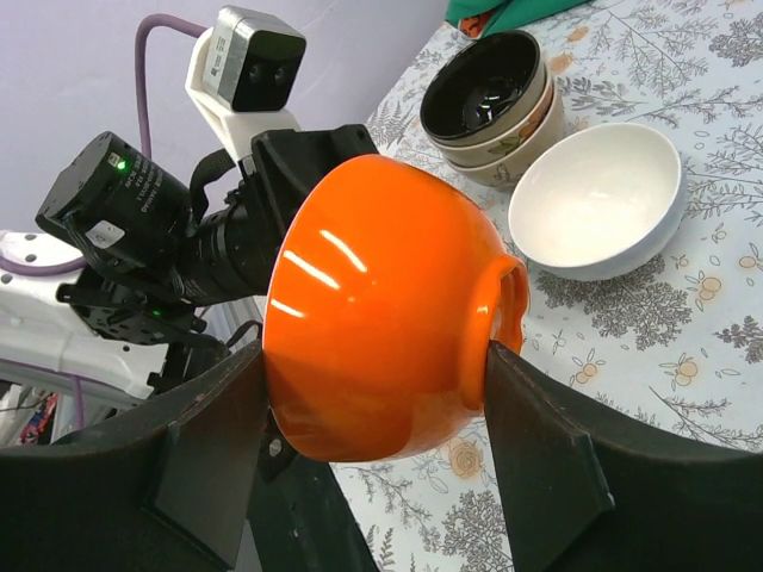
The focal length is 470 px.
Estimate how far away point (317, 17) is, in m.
0.67
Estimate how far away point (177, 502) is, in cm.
7.6
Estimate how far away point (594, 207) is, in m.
0.37
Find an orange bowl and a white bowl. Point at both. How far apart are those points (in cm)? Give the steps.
Orange bowl: pixel (396, 283), depth: about 12.8 cm
White bowl: pixel (597, 205), depth: about 36.6 cm
Gap in the image plane: about 17.8 cm
Depth gap = 36.6 - 12.8 = 23.8 cm
Distance = sqrt(gap in the image plane^2 + depth gap^2) = sqrt(17.8^2 + 23.8^2) = 29.7 cm
